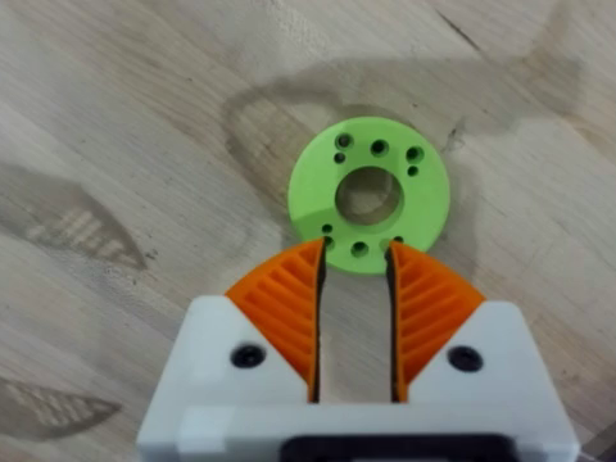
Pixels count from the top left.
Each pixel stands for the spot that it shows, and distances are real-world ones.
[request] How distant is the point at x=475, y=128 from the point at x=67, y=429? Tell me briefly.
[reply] 32.8 cm
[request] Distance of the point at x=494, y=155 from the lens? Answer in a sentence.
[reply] The camera is 26.0 cm from the point at x=494, y=155.
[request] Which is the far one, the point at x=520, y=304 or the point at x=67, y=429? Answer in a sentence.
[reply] The point at x=67, y=429 is deeper.
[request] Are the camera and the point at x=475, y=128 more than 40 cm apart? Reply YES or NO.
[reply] NO.
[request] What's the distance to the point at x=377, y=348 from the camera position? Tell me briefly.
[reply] Somewhere near 29.9 cm.
